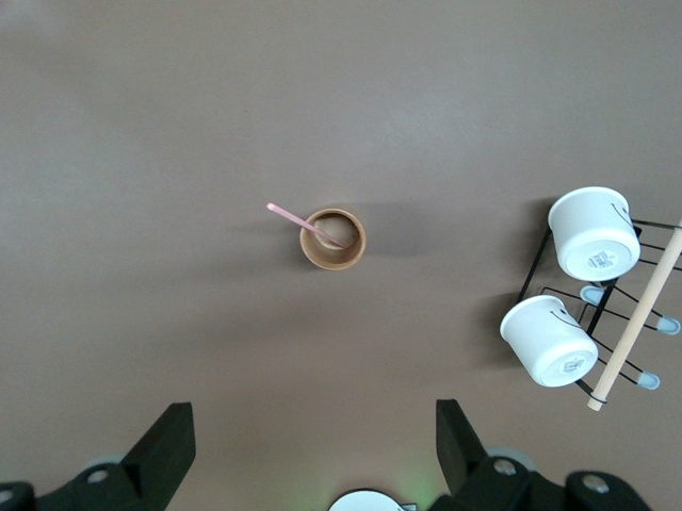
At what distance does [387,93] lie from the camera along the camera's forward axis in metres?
0.600

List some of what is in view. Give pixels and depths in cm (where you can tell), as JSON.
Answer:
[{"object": "pinkish chopstick", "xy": [301, 224]}, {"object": "brown wooden cylinder", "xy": [333, 240], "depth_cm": 60.1}]

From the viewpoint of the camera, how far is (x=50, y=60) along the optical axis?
60.5cm

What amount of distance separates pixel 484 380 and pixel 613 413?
227 millimetres

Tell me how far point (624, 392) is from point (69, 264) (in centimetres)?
93.8

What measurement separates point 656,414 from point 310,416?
0.582m

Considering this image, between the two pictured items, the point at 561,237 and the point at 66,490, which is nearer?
the point at 66,490

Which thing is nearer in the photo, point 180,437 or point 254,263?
point 180,437

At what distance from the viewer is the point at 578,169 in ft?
2.008

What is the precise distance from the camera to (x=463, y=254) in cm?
64.2

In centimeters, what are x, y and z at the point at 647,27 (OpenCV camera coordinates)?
(42.4, -32.2, 57.2)

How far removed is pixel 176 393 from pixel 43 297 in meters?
0.271

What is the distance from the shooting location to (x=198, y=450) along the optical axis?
0.725 m

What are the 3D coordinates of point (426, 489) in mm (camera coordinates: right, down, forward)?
(148, 412, 726)

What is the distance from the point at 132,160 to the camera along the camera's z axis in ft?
2.068

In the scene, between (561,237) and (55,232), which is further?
(55,232)

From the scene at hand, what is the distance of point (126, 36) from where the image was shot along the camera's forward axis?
1.953ft

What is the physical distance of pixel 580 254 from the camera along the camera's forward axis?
495 millimetres
